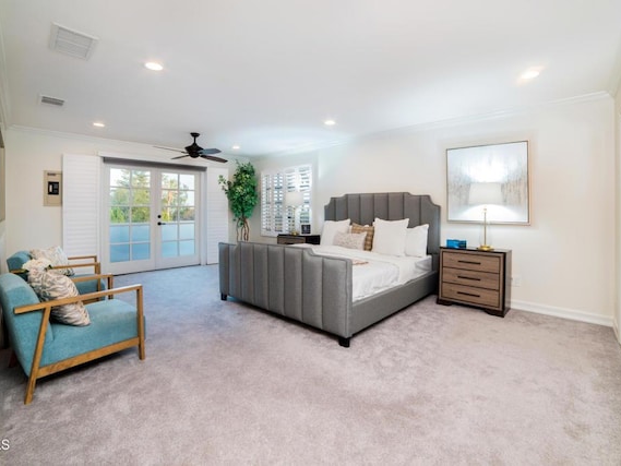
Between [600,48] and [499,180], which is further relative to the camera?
[499,180]

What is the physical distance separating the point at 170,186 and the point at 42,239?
2.29 meters

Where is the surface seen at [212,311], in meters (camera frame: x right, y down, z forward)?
(-1.14, 0.91, 3.73)

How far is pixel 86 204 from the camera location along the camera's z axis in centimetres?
538

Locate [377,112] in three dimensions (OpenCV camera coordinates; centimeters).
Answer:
(85, -153, 408)

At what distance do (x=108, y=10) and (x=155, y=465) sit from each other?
2607mm

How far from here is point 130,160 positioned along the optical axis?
19.5 feet

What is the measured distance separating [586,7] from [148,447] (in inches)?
137

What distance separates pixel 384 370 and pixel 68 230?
541cm

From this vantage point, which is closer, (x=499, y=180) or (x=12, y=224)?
(x=499, y=180)

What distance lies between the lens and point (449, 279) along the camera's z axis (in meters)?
3.92

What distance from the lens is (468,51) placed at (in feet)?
8.24

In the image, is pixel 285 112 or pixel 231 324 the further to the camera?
pixel 285 112

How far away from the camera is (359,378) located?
222 centimetres

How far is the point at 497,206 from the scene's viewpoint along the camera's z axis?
3.92 meters

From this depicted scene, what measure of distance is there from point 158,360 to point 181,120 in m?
3.27

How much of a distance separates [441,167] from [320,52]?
2.60 metres

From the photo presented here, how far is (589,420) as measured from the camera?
176cm

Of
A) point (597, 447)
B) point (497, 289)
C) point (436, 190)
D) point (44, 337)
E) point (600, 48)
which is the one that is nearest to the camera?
point (597, 447)

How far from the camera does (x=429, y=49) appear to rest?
2.48 metres

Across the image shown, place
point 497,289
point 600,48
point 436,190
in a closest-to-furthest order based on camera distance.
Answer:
point 600,48
point 497,289
point 436,190

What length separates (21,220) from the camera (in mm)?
4885

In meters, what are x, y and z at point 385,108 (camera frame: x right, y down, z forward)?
(0.92, -1.52, 3.91)
